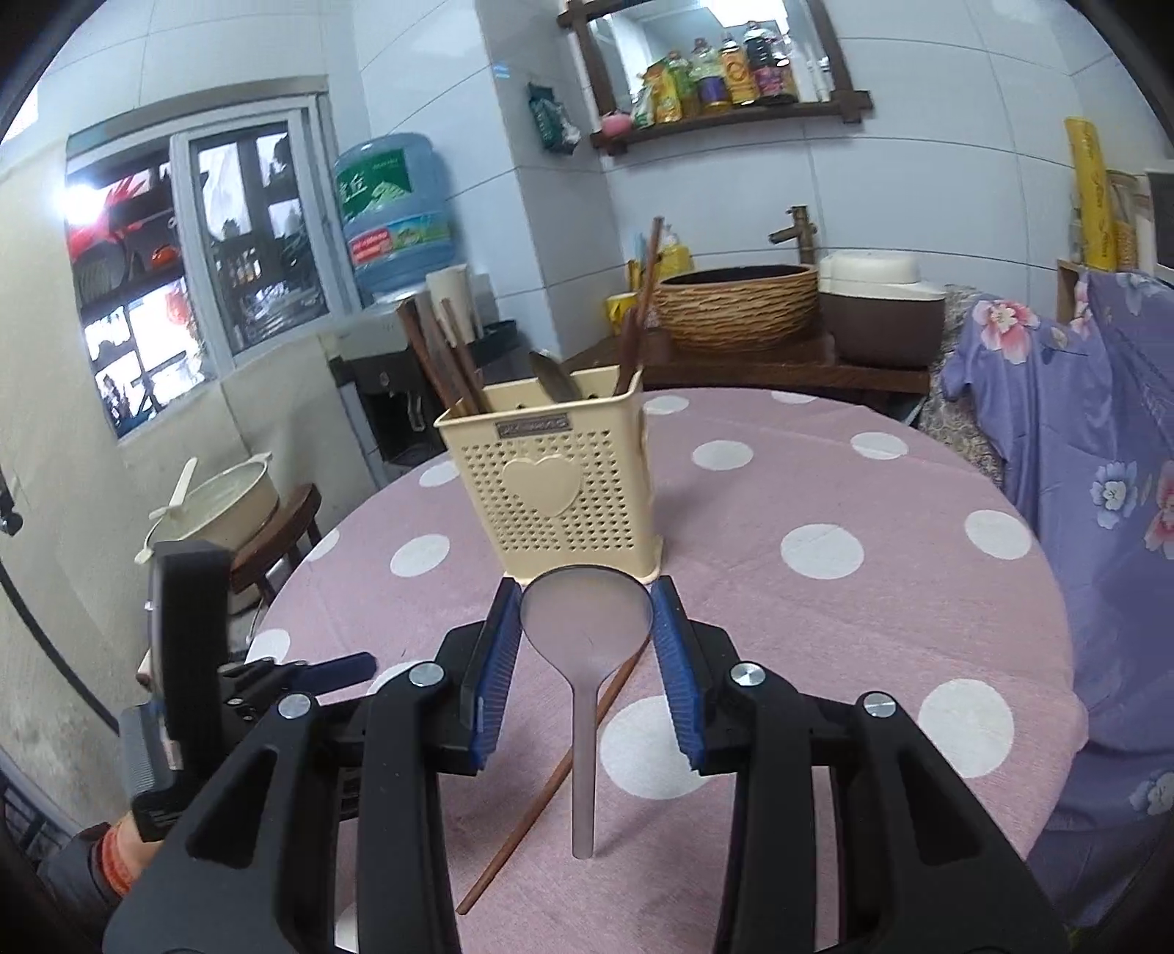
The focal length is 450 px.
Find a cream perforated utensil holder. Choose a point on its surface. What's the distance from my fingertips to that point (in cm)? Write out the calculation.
Where the fingertips would meet: pixel (589, 599), depth ≈ 12.9 cm
Cream perforated utensil holder: pixel (556, 478), depth ≈ 30.7 cm
Forward = object depth - fingertip depth = 30.7 - 12.9 = 17.8 cm
Right of the fingertips ≈ -2.1 cm
Down from the fingertips ≈ -3.4 cm
Distance = √(forward² + right² + down²) = √(17.8² + (-2.1)² + (-3.4)²) = 18.2 cm
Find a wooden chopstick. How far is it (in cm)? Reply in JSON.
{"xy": [556, 783], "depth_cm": 20.8}
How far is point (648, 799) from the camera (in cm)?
19.1
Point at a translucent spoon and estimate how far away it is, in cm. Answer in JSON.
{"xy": [585, 617], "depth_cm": 12.3}
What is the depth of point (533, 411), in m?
0.28
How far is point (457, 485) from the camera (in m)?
0.57
